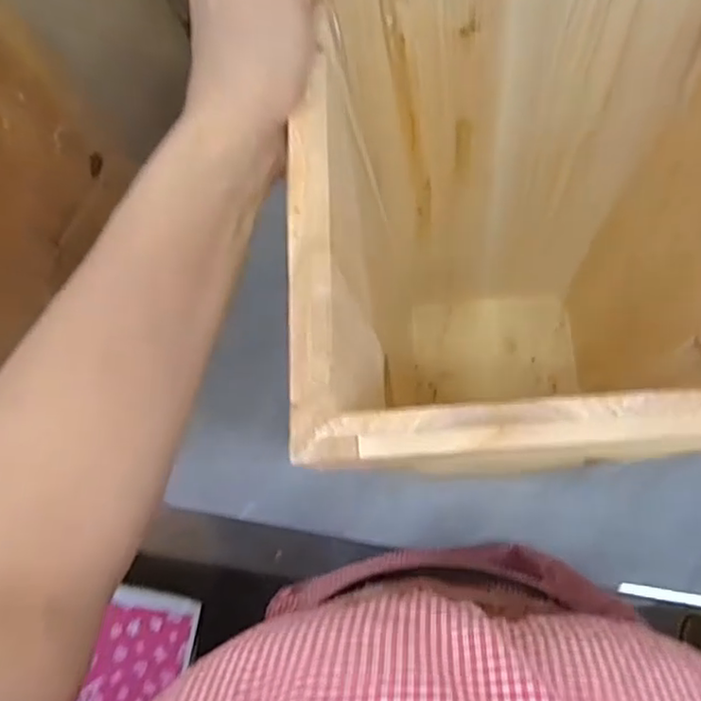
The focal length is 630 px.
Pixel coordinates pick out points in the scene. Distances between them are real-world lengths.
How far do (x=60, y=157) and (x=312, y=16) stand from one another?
33.6cm

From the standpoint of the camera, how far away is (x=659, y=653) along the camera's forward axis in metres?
0.23

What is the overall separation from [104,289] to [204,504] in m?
0.47

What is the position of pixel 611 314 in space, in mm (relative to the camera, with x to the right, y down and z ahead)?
(237, -33, 540)

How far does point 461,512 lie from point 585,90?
43.3 cm

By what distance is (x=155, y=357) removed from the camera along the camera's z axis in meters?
0.29

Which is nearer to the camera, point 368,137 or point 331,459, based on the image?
point 331,459

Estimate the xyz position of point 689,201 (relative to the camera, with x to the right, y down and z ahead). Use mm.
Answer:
(220, -96, 379)

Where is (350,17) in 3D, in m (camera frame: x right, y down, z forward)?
(0.001, -0.180, 0.337)

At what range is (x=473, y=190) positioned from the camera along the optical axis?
1.608 ft

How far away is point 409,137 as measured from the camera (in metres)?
0.43

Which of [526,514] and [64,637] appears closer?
[64,637]

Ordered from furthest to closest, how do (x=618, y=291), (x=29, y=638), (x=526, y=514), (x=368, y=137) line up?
(x=526, y=514) > (x=618, y=291) > (x=368, y=137) > (x=29, y=638)

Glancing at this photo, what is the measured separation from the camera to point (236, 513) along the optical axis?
0.70 meters

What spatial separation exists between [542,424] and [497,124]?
25.5cm

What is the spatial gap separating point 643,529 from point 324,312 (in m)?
0.56

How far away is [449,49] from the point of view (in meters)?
0.36

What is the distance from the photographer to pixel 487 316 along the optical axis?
2.237ft

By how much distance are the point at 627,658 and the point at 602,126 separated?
1.115ft

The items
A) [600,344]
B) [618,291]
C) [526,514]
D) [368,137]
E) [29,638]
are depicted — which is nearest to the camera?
[29,638]

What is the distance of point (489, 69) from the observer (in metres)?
0.37

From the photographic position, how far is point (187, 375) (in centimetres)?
30.3

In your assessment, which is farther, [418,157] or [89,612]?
[418,157]
